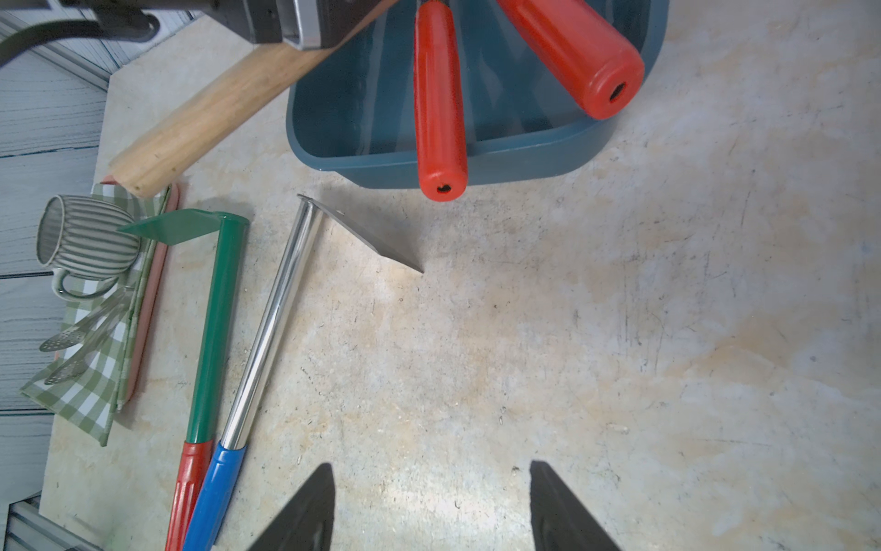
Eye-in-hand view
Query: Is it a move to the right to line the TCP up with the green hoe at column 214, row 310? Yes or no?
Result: No.
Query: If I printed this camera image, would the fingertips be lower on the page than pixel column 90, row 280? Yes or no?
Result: Yes.
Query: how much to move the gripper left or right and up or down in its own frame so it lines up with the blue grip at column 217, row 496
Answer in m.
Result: left by 0.211 and down by 0.209
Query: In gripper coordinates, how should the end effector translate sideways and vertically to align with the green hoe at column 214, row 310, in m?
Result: left by 0.238 and down by 0.077
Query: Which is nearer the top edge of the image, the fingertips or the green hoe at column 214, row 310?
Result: The green hoe at column 214, row 310.
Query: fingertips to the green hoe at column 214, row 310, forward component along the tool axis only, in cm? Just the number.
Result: 22.4
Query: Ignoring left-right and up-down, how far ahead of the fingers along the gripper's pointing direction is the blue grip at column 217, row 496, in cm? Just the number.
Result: 11.9
